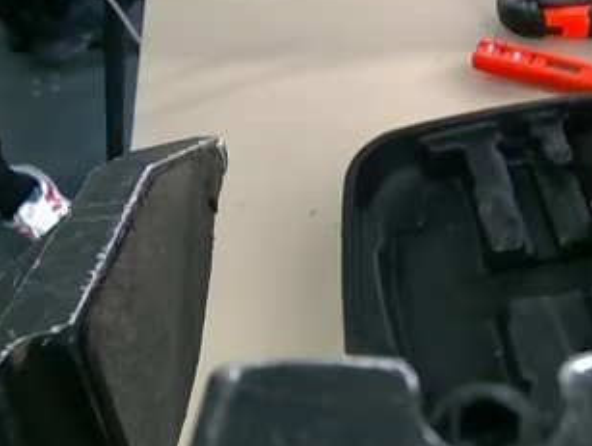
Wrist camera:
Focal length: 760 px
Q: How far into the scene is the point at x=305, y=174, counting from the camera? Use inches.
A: 14.0 inches
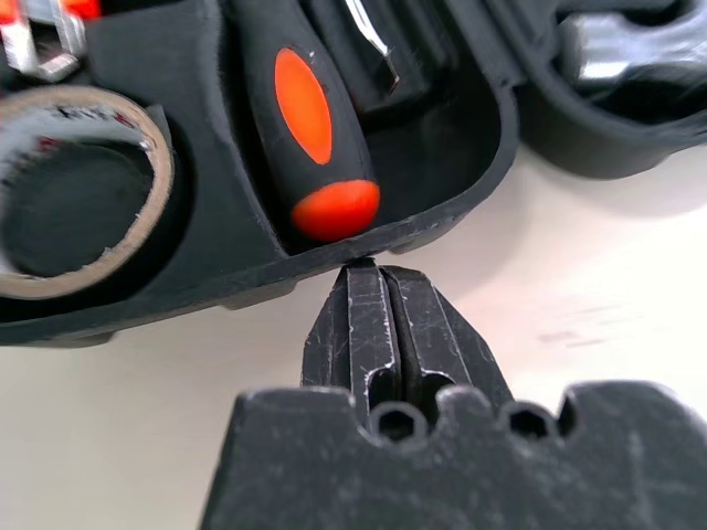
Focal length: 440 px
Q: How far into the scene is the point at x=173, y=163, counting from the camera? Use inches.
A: 4.6 inches
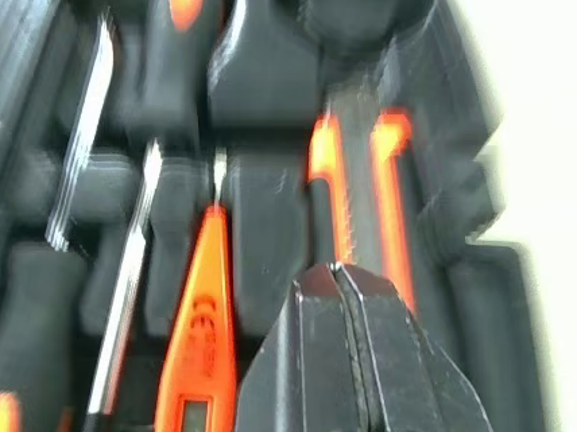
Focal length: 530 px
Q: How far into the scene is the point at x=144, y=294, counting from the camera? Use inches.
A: 5.3 inches
